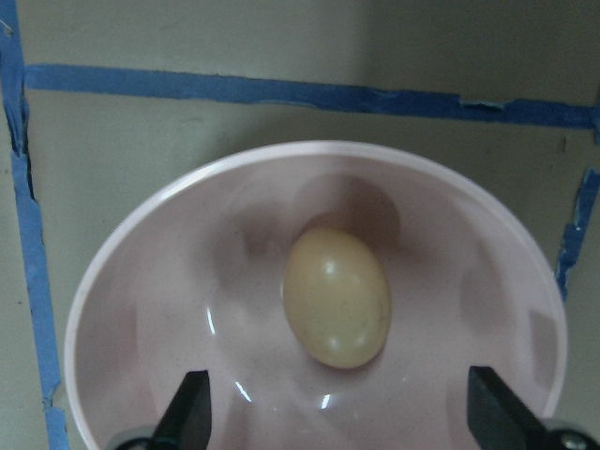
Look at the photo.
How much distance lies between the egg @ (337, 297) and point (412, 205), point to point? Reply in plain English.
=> It comes to 4.5 centimeters.
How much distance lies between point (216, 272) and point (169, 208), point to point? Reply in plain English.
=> It comes to 4.6 centimeters.
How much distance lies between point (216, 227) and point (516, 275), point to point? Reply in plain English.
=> It comes to 10.9 centimeters.
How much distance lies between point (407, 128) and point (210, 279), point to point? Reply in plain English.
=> It comes to 10.2 centimeters.
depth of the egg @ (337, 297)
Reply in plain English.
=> Maybe 16.0 centimeters.
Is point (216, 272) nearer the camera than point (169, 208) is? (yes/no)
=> No.
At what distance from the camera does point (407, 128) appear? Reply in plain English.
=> Approximately 17.6 centimeters.
